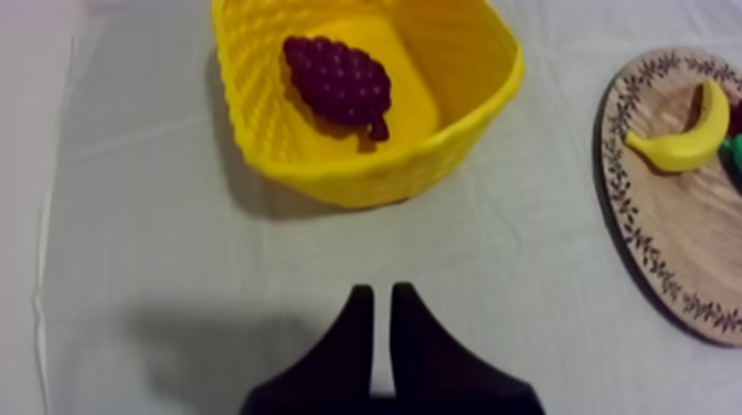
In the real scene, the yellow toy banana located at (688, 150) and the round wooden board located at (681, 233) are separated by 75 millimetres, point to point.
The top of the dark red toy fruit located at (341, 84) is 48 millimetres above the tabletop.
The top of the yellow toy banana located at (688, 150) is 40 millimetres above the tabletop.
